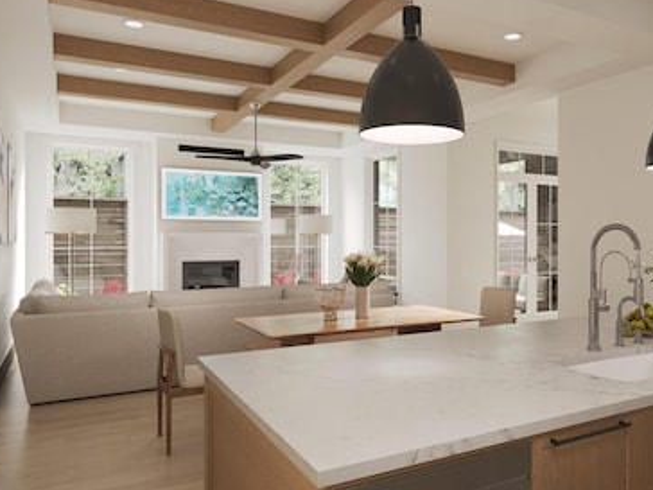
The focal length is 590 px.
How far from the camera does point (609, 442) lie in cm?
145

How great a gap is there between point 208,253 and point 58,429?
447 cm

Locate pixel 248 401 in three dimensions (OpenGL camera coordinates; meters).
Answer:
(-0.20, -0.41, -1.58)

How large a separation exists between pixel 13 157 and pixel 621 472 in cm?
606

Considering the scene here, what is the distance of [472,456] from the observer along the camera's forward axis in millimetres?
1298

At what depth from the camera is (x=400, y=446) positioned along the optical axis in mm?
1194

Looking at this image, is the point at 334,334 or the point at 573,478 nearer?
the point at 573,478

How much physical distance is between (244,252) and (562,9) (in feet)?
19.4

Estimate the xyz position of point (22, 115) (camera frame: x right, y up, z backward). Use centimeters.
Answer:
(-330, 143, -699)

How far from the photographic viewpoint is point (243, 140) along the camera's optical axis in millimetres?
8512

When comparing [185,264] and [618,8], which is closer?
[618,8]

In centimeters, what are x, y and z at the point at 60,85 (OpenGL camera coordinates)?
(-269, 164, -645)

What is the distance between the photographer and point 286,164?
899 cm

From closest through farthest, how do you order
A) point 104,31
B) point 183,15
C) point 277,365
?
point 277,365 → point 183,15 → point 104,31

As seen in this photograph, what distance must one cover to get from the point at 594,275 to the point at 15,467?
121 inches

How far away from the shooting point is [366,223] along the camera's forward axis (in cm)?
848

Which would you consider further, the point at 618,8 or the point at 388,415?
the point at 618,8

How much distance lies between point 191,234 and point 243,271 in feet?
2.87

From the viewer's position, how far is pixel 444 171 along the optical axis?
652 centimetres

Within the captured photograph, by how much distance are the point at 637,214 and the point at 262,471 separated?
13.1 feet

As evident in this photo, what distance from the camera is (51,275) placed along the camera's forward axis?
25.8ft

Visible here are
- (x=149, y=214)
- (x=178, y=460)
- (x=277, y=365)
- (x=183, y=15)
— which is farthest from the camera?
(x=149, y=214)

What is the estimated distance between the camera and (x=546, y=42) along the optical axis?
15.5 ft
